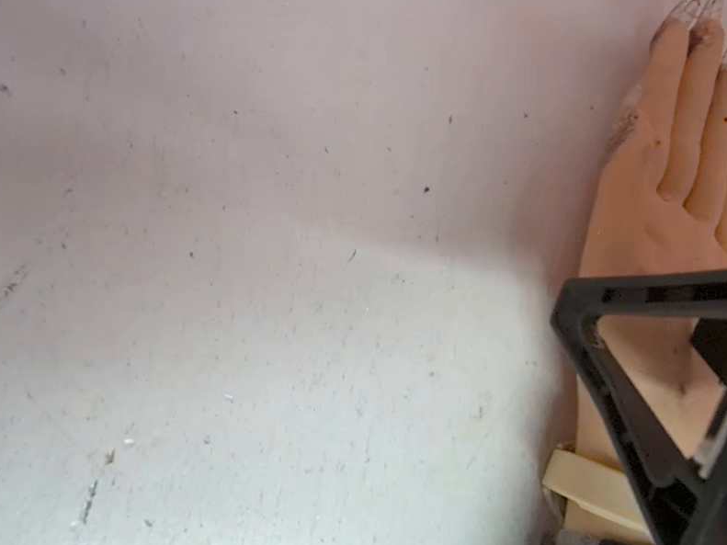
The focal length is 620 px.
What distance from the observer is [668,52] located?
253 millimetres

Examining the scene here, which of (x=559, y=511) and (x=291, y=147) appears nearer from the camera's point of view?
(x=291, y=147)

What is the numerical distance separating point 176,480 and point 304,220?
7.7 cm

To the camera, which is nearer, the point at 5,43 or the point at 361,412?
the point at 5,43

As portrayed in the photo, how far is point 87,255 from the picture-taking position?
0.152m

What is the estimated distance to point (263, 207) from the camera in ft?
0.579

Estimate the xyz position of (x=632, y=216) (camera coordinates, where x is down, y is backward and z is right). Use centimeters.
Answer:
(-1.9, -23.7, 10.1)

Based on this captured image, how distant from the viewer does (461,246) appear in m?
0.215

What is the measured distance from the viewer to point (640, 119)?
24.4 cm

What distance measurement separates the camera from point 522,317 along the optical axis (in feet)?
0.758

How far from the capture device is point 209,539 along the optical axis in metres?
0.170

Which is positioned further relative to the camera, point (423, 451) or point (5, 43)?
point (423, 451)

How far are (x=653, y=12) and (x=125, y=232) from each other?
236 mm

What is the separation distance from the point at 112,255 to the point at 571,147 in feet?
0.570

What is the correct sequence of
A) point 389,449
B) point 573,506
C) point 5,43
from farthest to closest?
point 573,506
point 389,449
point 5,43

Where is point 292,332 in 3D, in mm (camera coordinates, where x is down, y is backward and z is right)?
(17, -182, -21)

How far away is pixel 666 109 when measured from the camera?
0.247m

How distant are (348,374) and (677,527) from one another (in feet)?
0.311

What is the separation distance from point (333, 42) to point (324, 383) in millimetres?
97

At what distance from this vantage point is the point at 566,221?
0.795 ft

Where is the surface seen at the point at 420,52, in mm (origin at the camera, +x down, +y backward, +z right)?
(-67, -204, 18)

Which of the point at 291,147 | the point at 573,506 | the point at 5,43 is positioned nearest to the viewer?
the point at 5,43

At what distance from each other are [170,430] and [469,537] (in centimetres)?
11.7
